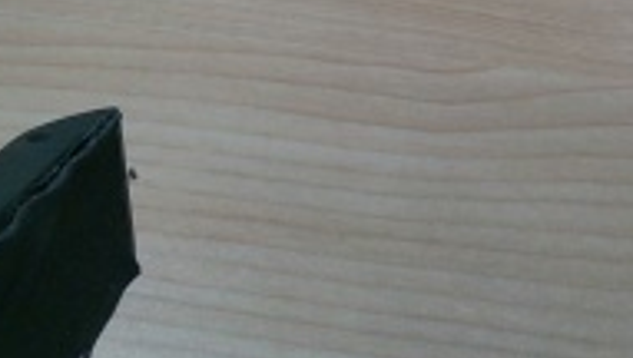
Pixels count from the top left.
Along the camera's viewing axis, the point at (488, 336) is 5.3 in out.
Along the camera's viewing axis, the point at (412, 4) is 7.5 in out.
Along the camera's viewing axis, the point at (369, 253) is 5.8 in out.
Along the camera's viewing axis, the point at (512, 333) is 5.3 in out.
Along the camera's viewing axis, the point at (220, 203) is 6.3 in out.
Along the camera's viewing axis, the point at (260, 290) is 5.8 in out.
